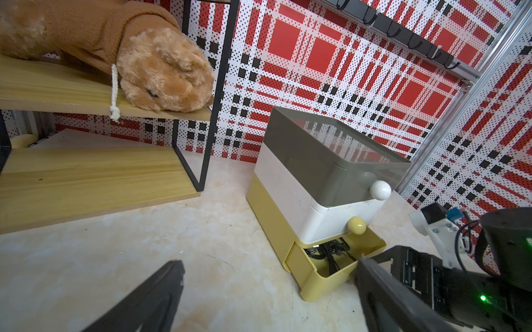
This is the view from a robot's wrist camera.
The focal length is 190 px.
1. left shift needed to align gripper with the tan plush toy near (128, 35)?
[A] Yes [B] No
[A] Yes
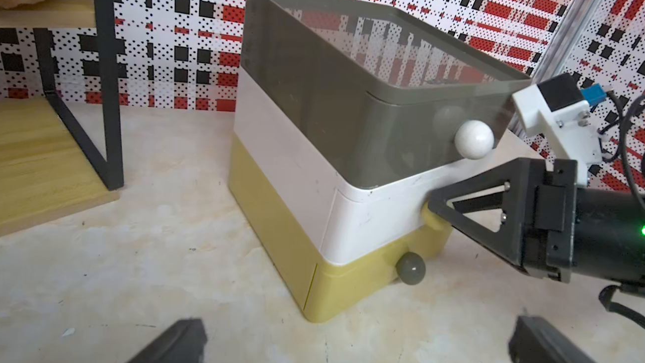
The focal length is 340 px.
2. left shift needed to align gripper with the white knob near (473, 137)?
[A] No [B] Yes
[A] No
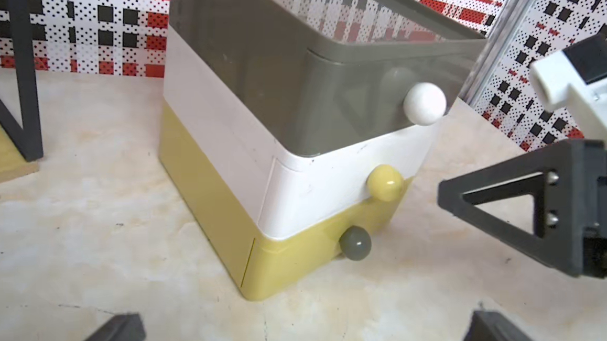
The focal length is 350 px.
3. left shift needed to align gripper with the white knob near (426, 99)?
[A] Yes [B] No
[B] No
